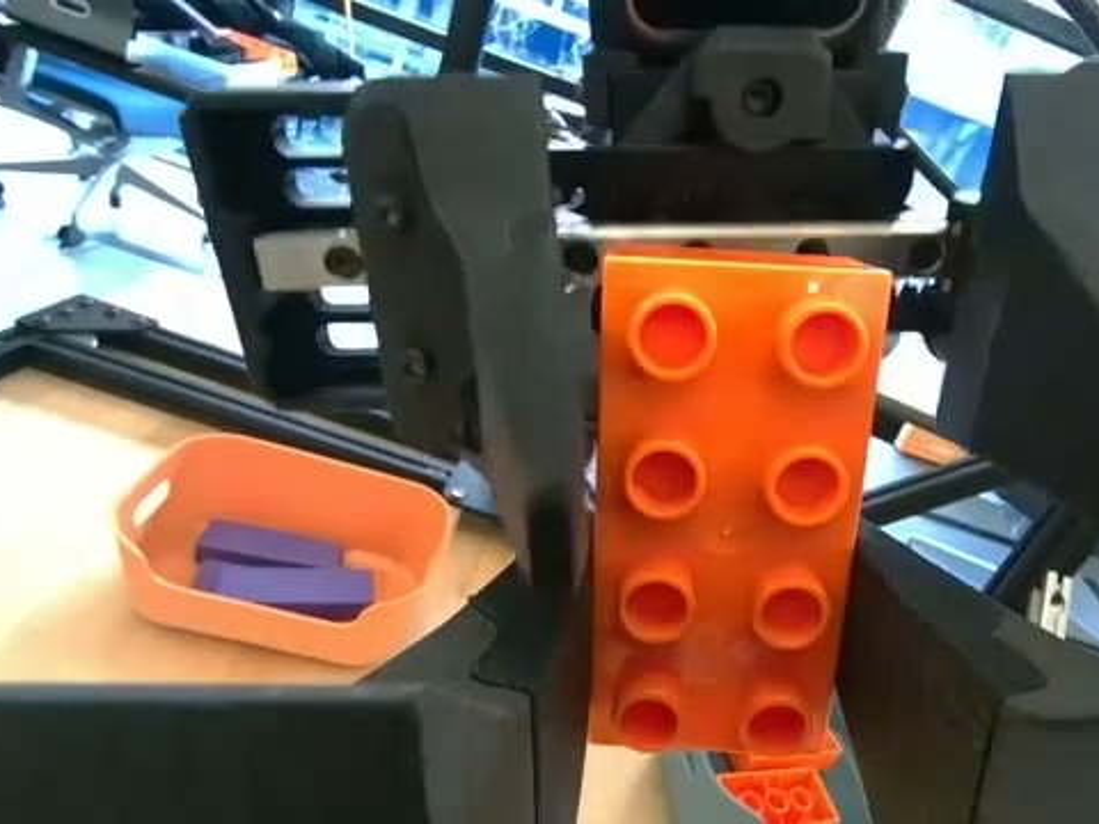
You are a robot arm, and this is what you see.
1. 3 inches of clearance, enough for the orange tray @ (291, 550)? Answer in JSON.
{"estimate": false}
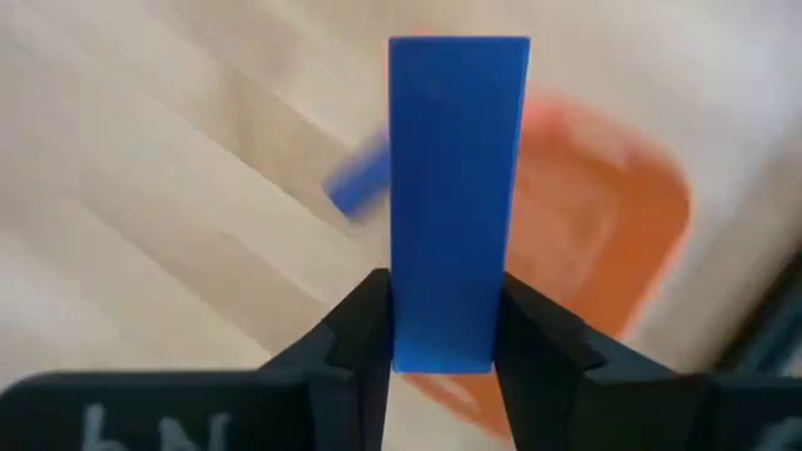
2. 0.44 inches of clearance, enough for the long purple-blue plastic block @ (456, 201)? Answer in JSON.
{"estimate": false}
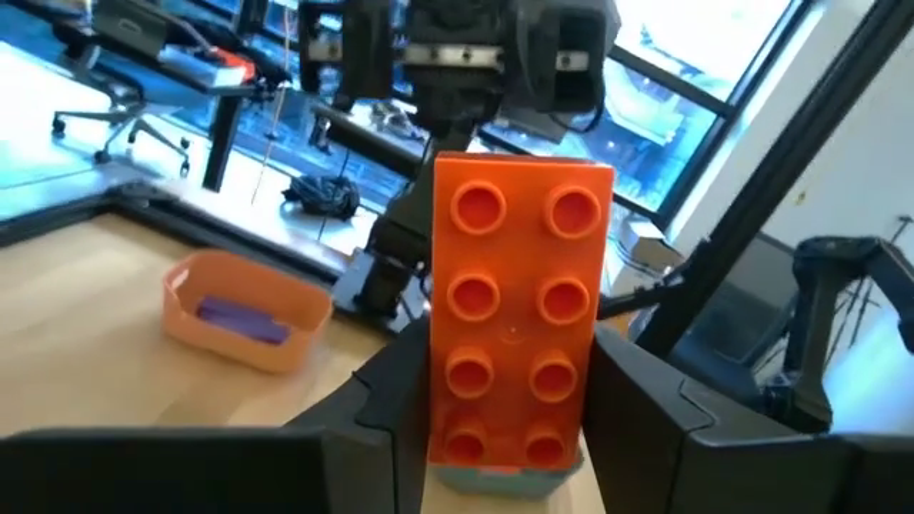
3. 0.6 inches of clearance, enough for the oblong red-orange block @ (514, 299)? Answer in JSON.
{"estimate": false}
